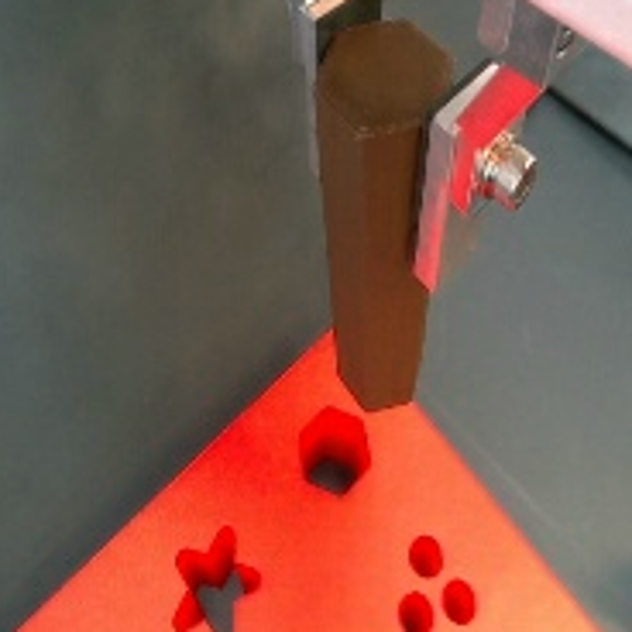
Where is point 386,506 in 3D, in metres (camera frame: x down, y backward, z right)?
(0.067, -0.252, 0.033)

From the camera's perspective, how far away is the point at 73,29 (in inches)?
10.11

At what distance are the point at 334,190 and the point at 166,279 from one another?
0.171 m

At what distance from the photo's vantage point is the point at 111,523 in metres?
0.276

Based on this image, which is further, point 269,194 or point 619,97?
point 619,97

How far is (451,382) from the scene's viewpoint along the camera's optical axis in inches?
13.22

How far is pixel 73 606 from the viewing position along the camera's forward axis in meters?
0.233

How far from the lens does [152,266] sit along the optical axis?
28.1 cm

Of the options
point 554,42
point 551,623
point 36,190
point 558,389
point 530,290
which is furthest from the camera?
point 530,290

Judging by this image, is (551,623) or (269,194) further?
(269,194)

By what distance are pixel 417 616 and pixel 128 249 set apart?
0.192 meters

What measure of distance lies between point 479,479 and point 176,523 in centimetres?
17.0

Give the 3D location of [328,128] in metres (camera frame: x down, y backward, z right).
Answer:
(-0.033, -0.128, 0.003)

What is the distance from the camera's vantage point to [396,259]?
0.141 meters

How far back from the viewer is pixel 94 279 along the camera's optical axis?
0.267 m

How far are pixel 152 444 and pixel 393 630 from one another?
14.0 centimetres

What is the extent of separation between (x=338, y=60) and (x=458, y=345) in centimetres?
24.2

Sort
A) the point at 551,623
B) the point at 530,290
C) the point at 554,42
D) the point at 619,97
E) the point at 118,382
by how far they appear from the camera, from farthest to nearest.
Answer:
the point at 619,97, the point at 530,290, the point at 118,382, the point at 551,623, the point at 554,42

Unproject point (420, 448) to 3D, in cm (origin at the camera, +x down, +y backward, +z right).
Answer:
(4.9, -26.4, 5.2)

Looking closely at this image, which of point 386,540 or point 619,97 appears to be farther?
point 619,97

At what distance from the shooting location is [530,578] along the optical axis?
23.8 centimetres

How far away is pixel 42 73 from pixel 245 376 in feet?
0.492

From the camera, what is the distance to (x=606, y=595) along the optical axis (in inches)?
11.09
